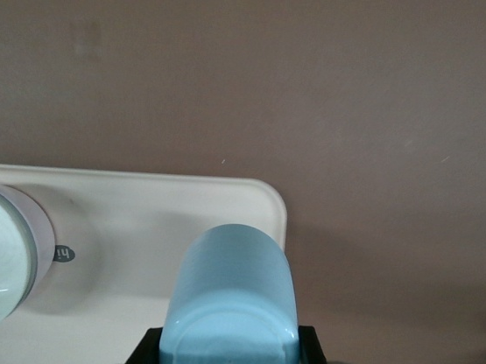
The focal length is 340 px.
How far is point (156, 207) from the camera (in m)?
0.297
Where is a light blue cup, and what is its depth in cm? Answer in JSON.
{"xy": [229, 345], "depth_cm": 13.3}
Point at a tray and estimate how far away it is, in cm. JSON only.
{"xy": [126, 227], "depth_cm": 29.9}
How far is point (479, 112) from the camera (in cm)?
29.6
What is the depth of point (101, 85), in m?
0.278
